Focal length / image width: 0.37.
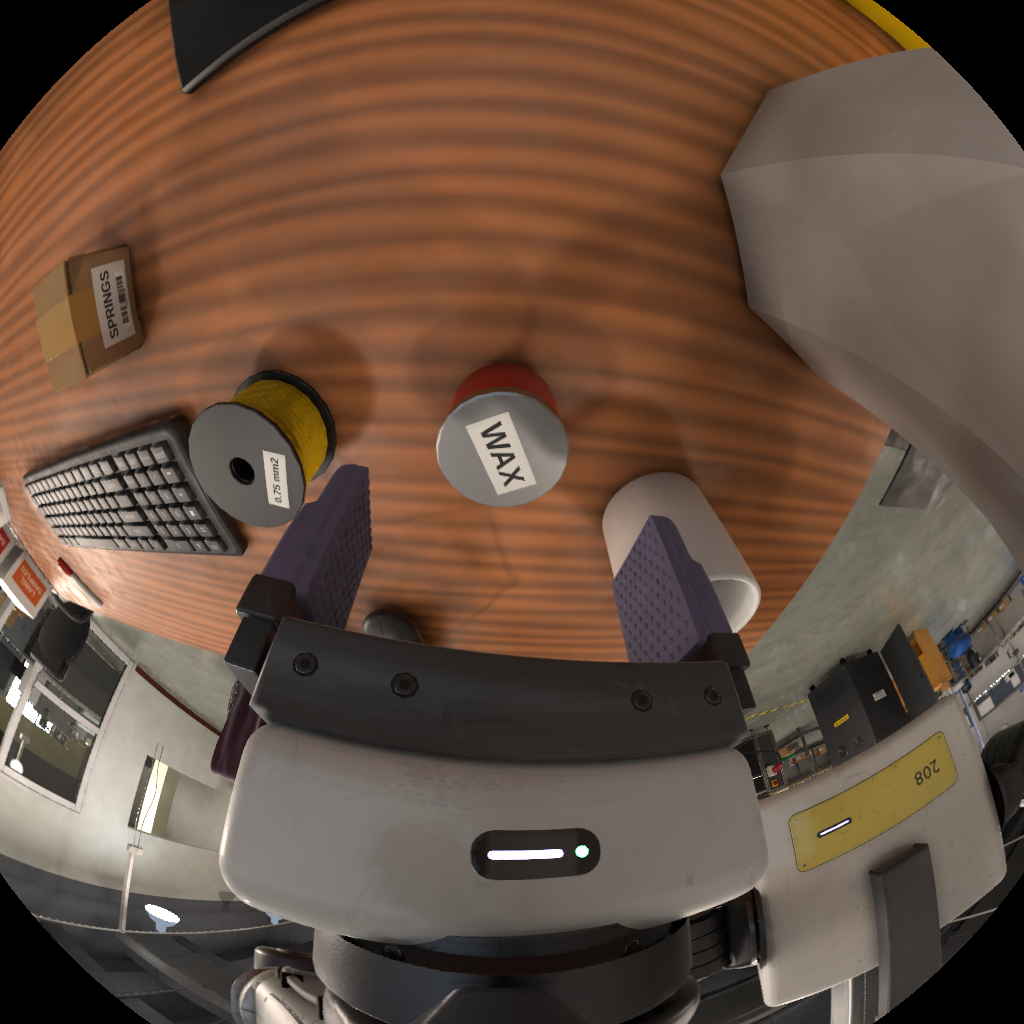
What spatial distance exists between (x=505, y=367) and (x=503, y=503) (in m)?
0.070

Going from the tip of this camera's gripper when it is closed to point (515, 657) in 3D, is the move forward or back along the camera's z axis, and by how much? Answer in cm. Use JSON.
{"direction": "back", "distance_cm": 6.5}

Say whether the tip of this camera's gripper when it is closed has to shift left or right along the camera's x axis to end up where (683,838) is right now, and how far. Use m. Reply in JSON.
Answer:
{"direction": "right", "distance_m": 0.030}

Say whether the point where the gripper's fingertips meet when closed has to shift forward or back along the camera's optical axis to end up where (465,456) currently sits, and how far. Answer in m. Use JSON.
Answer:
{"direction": "forward", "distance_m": 0.041}

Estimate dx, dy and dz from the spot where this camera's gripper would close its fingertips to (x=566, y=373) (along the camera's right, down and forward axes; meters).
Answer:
(0.032, -0.083, 0.064)

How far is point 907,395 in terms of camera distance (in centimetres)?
7.7

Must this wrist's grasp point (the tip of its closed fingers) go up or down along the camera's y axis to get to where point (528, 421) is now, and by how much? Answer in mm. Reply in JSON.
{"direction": "up", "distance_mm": 47}

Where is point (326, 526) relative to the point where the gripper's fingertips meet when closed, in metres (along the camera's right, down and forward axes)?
(-0.045, -0.004, -0.042)

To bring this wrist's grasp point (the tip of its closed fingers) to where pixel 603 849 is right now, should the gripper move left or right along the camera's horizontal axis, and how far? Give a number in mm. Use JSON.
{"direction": "right", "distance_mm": 16}

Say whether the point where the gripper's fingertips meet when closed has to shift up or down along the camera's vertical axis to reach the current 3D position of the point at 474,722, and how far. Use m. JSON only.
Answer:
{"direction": "down", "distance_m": 0.027}

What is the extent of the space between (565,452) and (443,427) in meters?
0.057

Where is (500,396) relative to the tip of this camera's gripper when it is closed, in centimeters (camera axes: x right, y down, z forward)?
(-0.2, -5.6, 2.3)

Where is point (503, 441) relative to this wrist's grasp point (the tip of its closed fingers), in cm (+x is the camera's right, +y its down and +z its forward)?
(-0.1, -3.9, 3.6)

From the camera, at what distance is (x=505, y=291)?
16.7 cm

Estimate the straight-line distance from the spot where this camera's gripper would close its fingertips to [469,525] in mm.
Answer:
134

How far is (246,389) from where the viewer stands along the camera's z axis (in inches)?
7.02

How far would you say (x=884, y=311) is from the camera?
0.068 meters

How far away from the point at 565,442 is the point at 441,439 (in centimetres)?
5.6

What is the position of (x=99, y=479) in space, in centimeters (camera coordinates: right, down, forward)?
(-38.7, -3.0, 20.0)

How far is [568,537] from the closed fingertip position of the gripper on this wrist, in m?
0.147
